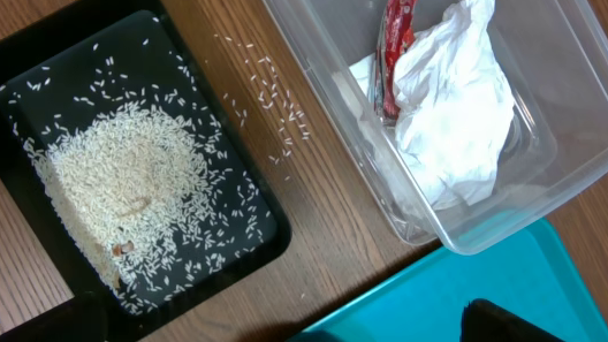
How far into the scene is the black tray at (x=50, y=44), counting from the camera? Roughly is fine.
0.33 metres
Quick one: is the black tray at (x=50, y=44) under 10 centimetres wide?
No
